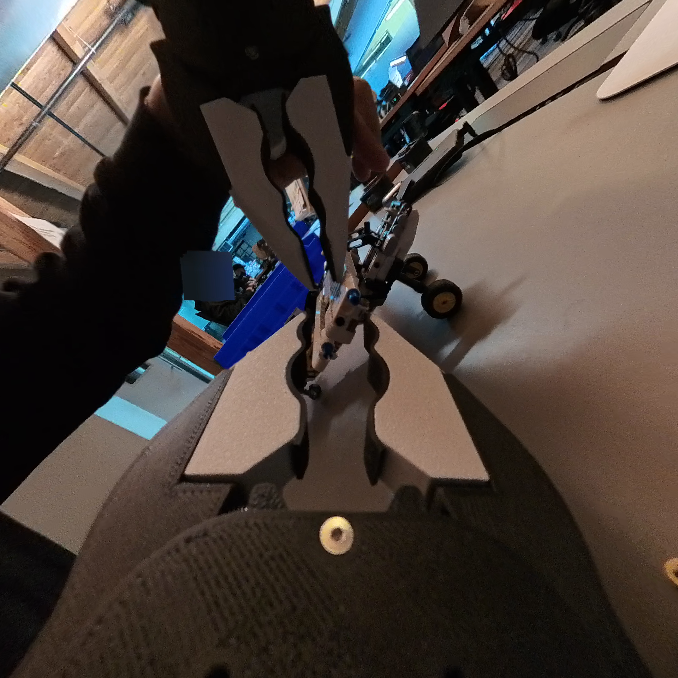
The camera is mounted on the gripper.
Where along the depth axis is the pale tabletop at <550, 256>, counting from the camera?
0.190 m

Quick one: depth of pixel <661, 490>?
0.093 m

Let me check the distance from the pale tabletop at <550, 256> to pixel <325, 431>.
0.224 m

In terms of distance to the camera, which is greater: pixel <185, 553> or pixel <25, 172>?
Pixel <25, 172>

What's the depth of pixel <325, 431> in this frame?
0.270 m

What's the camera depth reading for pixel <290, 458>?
0.070 m

